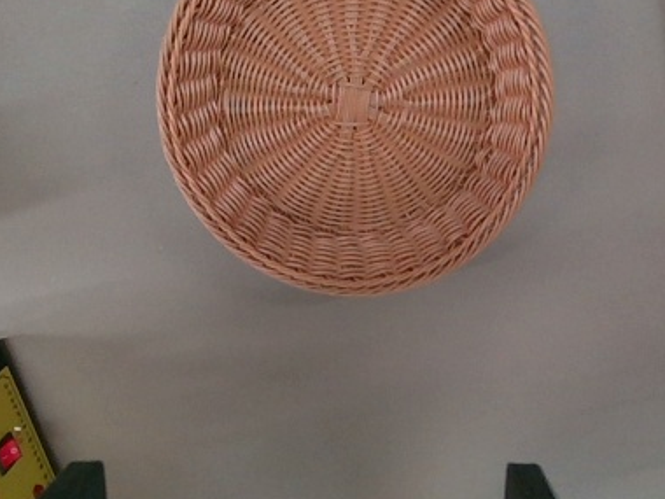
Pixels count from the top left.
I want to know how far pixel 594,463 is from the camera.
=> 0.646 meters
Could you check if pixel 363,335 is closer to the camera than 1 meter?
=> yep
